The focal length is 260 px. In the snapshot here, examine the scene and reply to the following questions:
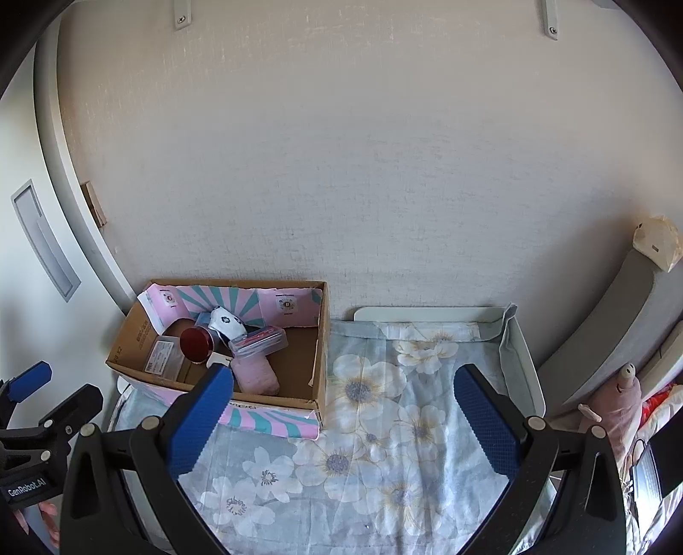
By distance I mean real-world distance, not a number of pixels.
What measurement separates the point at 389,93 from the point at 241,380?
37.0 cm

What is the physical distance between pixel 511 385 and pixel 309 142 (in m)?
0.423

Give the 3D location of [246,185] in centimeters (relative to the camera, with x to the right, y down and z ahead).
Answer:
(-10.6, -11.8, 26.2)

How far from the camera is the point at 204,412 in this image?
0.078 meters

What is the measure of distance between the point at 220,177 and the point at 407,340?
349 mm

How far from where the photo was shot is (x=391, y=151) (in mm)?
230

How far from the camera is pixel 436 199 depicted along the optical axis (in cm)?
26.5

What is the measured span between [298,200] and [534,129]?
0.280m

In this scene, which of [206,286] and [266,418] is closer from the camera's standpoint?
[266,418]

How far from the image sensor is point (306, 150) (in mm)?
233

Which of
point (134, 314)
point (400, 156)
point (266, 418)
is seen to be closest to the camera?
point (400, 156)

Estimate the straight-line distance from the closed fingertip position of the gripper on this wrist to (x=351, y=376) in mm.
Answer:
248

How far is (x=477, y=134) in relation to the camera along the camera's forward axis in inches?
7.99

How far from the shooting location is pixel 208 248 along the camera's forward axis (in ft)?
1.076

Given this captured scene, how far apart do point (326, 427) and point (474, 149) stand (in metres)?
0.370

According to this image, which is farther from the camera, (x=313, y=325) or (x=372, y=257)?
(x=313, y=325)

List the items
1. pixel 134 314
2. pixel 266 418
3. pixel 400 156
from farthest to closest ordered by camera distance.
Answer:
pixel 134 314
pixel 266 418
pixel 400 156

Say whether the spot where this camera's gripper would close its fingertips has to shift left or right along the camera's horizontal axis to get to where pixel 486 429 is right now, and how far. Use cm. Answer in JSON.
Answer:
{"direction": "right", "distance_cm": 5.1}

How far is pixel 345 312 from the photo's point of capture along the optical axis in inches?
16.31

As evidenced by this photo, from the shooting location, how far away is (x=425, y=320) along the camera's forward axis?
411 mm

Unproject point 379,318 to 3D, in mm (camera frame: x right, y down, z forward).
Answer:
(60, 43, 411)

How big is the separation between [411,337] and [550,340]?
0.359 metres

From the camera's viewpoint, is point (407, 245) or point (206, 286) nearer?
point (407, 245)

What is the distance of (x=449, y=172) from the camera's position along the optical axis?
23.9 cm

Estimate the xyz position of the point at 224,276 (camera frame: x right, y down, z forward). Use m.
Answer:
(-0.176, -0.023, 0.367)

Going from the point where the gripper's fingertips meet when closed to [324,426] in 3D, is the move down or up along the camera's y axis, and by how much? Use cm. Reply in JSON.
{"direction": "down", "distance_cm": 14.0}

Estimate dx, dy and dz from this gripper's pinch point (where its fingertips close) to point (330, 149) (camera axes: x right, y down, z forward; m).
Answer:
(-0.012, -0.176, 0.103)
